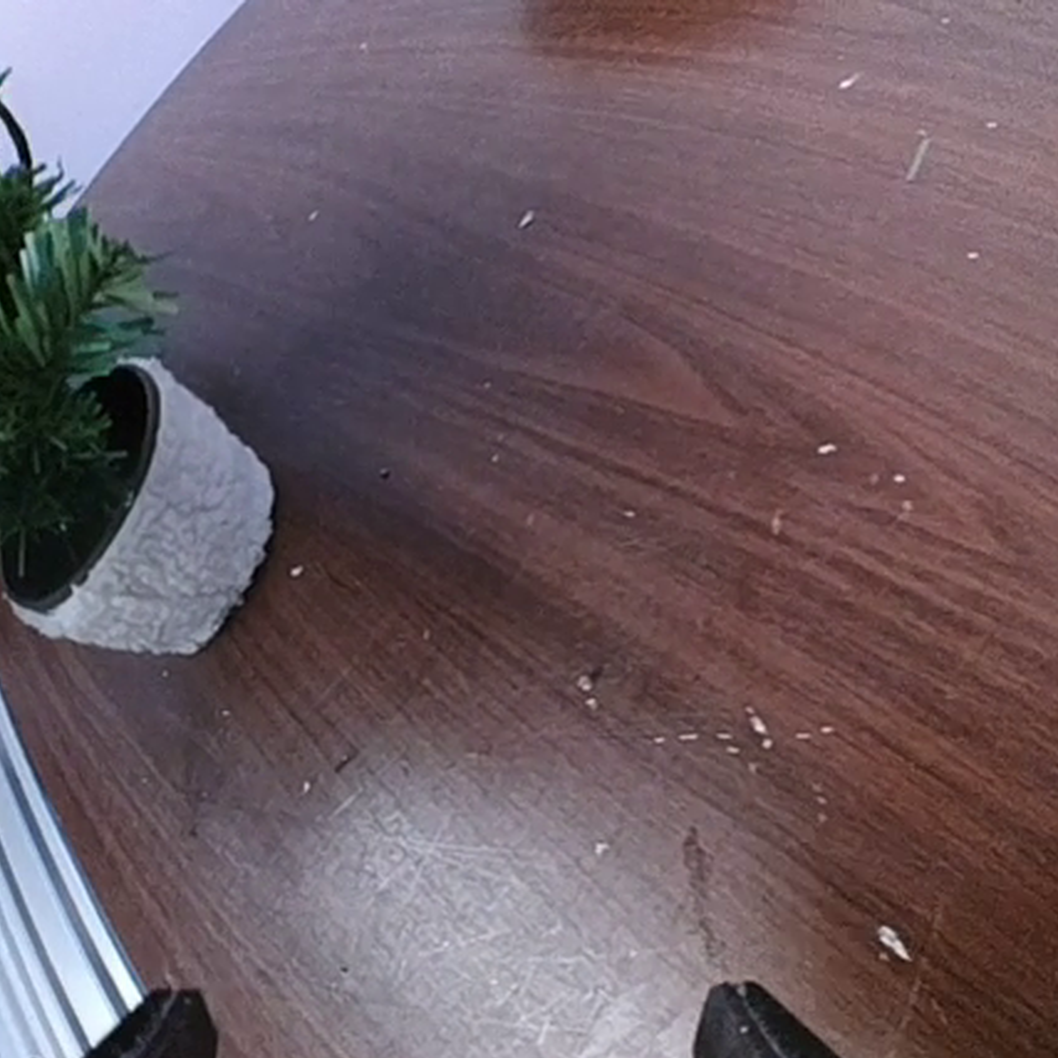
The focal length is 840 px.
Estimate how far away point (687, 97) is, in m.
0.275
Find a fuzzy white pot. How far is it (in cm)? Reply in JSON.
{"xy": [172, 568], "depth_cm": 27.3}
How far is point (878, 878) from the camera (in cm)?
16.3
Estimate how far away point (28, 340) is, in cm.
17.2
